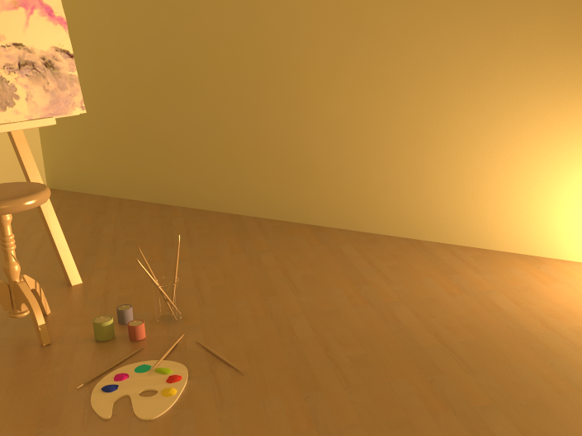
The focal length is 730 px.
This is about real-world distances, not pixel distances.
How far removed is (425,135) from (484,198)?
0.39 metres

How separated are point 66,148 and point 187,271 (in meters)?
2.07

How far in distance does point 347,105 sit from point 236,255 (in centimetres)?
92

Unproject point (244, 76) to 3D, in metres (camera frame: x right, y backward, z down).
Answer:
(-0.25, -3.93, -0.77)

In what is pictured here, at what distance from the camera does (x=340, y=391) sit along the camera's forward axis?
2.22 m

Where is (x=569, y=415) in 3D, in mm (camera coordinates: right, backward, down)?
(758, -2037, 540)

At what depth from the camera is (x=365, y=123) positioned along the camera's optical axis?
3.59m

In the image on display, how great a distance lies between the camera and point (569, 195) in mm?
3133

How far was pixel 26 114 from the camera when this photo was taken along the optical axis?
9.92 feet

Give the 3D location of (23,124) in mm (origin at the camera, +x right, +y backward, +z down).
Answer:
(-1115, -3005, -392)

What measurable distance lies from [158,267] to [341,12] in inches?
58.8

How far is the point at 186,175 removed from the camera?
4362 millimetres

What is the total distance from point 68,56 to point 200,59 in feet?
3.45

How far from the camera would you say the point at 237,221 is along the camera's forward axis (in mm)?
4075

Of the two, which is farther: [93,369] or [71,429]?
[93,369]

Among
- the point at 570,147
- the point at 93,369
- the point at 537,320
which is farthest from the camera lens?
the point at 570,147

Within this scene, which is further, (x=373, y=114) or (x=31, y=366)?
(x=373, y=114)

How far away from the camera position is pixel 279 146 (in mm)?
3920

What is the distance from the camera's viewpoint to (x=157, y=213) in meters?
4.34

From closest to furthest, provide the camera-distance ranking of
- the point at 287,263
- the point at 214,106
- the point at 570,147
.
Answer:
the point at 570,147 → the point at 287,263 → the point at 214,106

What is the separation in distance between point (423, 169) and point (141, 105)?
1.87 meters

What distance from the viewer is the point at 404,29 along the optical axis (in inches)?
132

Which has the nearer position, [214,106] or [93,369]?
[93,369]
